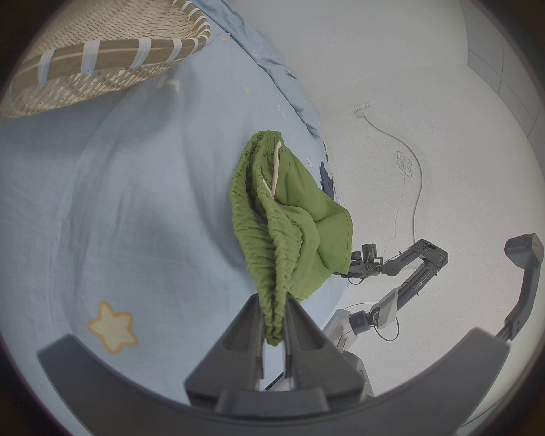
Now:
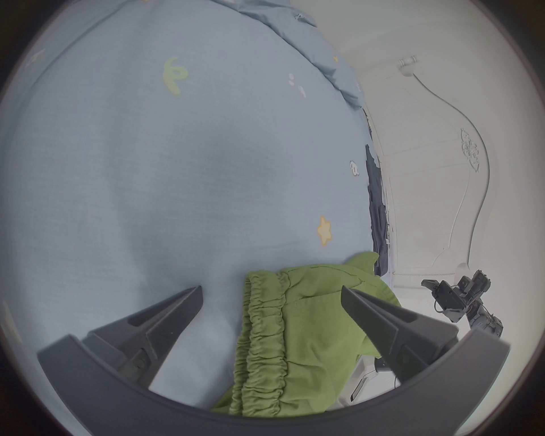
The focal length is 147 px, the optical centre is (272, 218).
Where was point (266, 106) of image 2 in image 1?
[270, 114]
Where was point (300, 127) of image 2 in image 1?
[281, 127]
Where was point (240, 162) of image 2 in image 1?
[263, 123]
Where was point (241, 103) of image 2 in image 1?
[262, 109]
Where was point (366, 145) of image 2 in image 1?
[322, 161]
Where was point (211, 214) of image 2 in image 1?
[256, 129]
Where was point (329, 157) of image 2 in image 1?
[294, 146]
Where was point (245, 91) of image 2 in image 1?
[263, 105]
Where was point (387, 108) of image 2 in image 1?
[341, 141]
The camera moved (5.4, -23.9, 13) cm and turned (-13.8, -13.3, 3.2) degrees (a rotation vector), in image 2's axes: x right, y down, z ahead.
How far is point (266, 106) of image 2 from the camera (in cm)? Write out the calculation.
Match in image 1: (270, 114)
Lens distortion: too large to triangulate
Depth by eye ≈ 14.1 cm
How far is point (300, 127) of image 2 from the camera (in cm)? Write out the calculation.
Match in image 1: (281, 127)
Lens distortion: too large to triangulate
Depth by eye ≈ 18.1 cm
